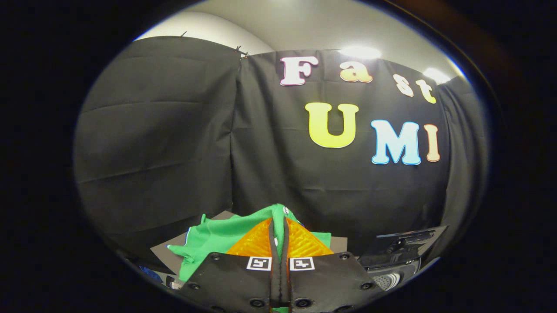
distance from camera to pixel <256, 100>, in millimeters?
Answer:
823 millimeters
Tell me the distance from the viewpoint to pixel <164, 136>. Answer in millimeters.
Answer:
505 millimeters
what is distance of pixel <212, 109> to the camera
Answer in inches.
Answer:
27.8 inches
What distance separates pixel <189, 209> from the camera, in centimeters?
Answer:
65.2 centimeters
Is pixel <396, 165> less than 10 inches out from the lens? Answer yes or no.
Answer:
No
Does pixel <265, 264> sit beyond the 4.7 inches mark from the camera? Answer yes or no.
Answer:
No
